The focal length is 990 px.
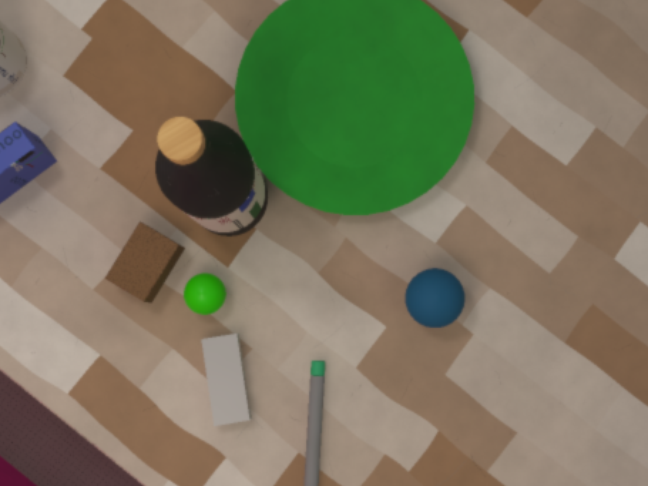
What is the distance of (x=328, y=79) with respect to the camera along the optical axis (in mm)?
977

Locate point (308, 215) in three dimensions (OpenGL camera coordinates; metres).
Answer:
(-0.015, 0.027, -0.969)

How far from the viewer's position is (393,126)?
97.2 cm

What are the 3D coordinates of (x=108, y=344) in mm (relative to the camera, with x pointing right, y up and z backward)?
(-207, -97, -961)

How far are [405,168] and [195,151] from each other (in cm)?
33.5

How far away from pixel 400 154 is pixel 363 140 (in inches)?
1.54

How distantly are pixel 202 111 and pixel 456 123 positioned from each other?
0.251 m

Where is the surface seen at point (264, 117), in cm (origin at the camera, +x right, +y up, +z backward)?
(-5.9, 12.3, -96.6)

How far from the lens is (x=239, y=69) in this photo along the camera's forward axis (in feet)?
3.153

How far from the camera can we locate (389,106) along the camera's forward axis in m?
0.974

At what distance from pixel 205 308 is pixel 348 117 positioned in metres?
0.233

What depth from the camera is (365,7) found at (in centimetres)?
97.3

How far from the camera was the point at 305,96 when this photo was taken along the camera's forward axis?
3.201 ft

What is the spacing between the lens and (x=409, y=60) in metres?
0.977

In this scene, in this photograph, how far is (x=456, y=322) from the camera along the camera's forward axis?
0.958m

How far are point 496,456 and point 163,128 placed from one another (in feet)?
1.572

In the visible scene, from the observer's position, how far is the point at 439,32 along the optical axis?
3.164ft
